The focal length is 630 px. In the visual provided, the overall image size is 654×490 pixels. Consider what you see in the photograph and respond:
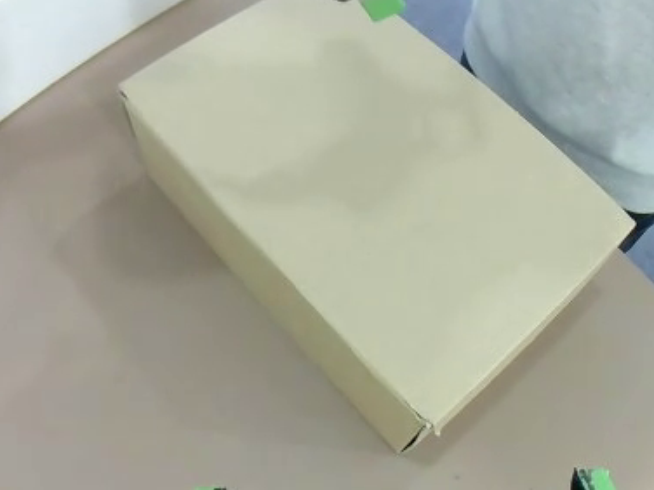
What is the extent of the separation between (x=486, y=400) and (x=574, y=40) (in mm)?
342

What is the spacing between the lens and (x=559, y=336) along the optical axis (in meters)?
0.502

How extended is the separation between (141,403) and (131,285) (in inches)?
4.03

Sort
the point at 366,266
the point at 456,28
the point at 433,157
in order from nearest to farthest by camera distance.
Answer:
the point at 366,266
the point at 433,157
the point at 456,28

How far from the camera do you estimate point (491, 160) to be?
1.421 feet

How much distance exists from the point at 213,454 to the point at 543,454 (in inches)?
10.17

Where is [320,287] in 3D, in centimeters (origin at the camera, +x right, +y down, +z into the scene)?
(-0.4, 2.6, 38.8)

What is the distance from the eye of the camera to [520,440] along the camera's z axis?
463 millimetres

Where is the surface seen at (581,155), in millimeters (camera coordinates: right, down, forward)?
(276, -101, 645)

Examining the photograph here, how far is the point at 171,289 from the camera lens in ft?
1.691

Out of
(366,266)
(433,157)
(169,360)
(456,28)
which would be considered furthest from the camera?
(456,28)

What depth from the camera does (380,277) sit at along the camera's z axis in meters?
0.392

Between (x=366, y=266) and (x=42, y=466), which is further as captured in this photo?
(x=42, y=466)

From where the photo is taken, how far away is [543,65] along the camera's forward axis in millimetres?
600

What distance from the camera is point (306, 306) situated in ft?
1.308

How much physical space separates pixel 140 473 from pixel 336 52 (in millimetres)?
357

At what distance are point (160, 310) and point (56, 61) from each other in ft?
0.970

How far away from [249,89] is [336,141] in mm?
79

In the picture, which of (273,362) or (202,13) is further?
(202,13)

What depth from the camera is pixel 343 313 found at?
0.381 m

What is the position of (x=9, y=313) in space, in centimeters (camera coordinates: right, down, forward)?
(-27.8, 5.6, 50.2)

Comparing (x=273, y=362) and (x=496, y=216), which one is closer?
(x=496, y=216)

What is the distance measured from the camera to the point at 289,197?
41.7cm
